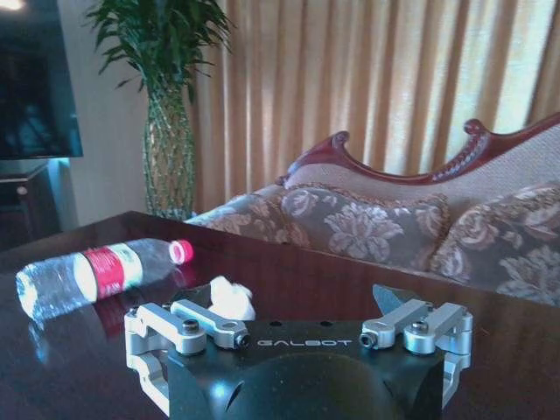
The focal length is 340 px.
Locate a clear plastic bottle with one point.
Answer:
[92,274]

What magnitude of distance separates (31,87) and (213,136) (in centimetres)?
118.2

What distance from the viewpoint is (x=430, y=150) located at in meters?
1.991

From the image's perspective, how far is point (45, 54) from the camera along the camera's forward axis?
6.300 ft

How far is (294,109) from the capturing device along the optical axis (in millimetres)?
2329

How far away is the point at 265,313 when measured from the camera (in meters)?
0.392

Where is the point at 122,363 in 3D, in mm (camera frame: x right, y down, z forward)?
(-144, 142, 317)

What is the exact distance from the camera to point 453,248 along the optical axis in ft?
4.164

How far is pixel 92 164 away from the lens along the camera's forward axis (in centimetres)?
249.8

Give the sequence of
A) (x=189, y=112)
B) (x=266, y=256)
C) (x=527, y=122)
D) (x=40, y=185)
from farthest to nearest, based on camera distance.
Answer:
(x=189, y=112)
(x=40, y=185)
(x=527, y=122)
(x=266, y=256)

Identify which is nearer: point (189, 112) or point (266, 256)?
point (266, 256)

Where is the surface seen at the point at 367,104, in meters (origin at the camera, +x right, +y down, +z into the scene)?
(0.558, -0.659, 2.098)

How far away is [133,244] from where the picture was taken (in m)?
0.448

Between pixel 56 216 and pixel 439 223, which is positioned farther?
pixel 56 216

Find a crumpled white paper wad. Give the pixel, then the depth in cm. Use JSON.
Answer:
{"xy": [228, 297], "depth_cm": 35.8}

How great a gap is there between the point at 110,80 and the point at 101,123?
326 millimetres

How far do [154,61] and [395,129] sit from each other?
142.3cm

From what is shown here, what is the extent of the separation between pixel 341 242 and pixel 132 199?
2.052 metres

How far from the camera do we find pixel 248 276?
0.475 metres
